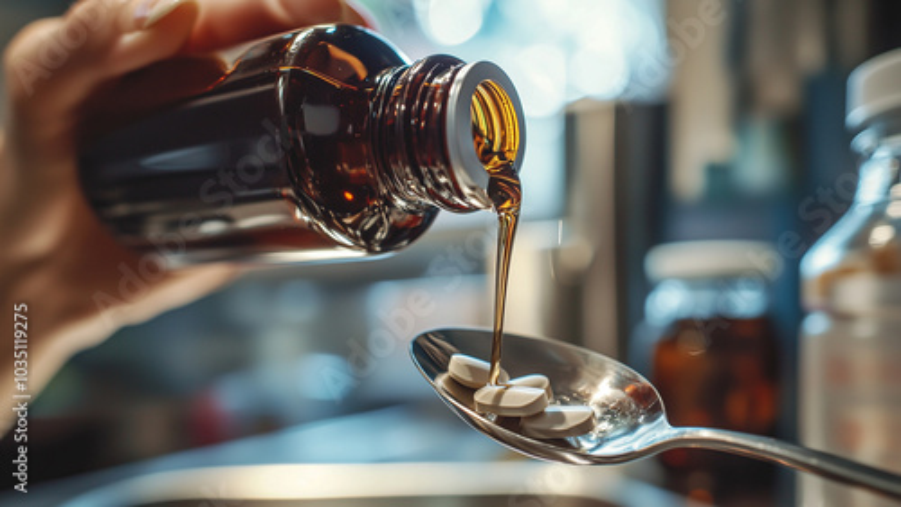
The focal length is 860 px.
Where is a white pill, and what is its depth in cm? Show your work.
Position in the image: (510, 401)
Edges: (474, 399), (546, 401)
Apparent size = sqrt((546 - 474)^2 + (401 - 399)^2) = 72 px
Real size ≈ 1.4 cm
Distance from the camera = focal length * real size / apparent size = 860 * 1.4 / 72 = 16.7 cm
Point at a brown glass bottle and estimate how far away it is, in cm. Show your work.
Position in the image: (309, 152)
Edges: (85, 192), (521, 112)
Apparent size = sqrt((521 - 85)^2 + (192 - 112)^2) = 443 px
Real size ≈ 9.3 cm
Distance from the camera = focal length * real size / apparent size = 860 * 9.3 / 443 = 18.1 cm
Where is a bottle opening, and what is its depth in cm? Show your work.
Position in the image: (494, 127)
Edges: (489, 80), (498, 168)
Apparent size = sqrt((498 - 489)^2 + (168 - 80)^2) = 88 px
Real size ≈ 1.9 cm
Distance from the camera = focal length * real size / apparent size = 860 * 1.9 / 88 = 18.6 cm
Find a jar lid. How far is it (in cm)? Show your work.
Position in the image: (712, 260)
Edges: (646, 262), (781, 258)
Apparent size = sqrt((781 - 646)^2 + (262 - 258)^2) = 135 px
Real size ≈ 4.7 cm
Distance from the camera = focal length * real size / apparent size = 860 * 4.7 / 135 = 29.9 cm
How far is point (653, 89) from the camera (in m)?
0.367
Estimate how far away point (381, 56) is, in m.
0.188
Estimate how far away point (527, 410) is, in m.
0.171
